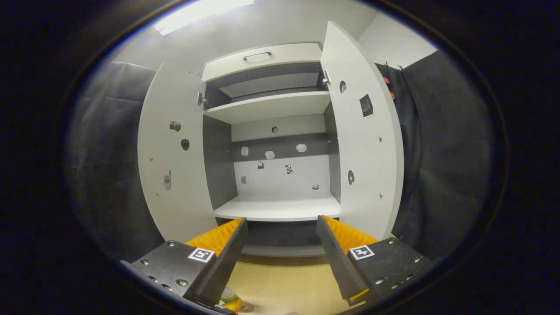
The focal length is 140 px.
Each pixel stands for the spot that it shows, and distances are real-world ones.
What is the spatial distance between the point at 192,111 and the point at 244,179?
479 millimetres

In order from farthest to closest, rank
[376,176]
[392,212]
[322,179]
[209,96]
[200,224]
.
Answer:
[322,179] → [209,96] → [200,224] → [376,176] → [392,212]

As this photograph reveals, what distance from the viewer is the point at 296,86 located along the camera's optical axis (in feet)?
2.03

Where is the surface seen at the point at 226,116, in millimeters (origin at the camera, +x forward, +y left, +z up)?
(547, 233, 219)

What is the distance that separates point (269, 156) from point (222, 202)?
1.128ft

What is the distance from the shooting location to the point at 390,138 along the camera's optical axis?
5.72 inches

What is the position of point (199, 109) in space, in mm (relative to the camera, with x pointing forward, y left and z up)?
(423, 300, 217)

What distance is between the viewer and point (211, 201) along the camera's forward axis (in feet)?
1.56

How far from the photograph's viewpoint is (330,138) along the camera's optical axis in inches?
21.95

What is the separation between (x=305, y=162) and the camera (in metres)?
0.69

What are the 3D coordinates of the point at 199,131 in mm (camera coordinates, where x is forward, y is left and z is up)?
(434, 291, 120)

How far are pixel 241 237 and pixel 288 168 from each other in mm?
597

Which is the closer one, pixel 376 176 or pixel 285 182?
pixel 376 176

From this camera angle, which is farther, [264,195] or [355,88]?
[264,195]

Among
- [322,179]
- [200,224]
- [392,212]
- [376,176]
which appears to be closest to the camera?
[392,212]

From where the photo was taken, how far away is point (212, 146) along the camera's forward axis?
0.53 m

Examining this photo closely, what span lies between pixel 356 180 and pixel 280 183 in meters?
0.47

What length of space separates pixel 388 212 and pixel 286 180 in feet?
1.90

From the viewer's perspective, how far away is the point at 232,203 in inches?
23.73

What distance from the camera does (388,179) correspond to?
0.520 ft

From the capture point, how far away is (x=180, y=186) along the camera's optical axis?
321 mm

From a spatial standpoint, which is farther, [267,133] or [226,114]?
[267,133]

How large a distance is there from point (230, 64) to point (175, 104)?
30.7cm
